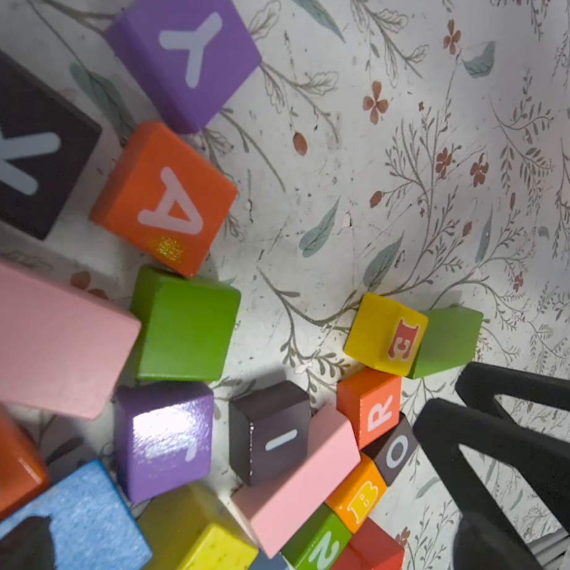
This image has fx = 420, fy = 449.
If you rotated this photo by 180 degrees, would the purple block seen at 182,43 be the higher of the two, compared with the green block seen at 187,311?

No.

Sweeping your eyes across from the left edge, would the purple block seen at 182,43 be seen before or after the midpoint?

Before.

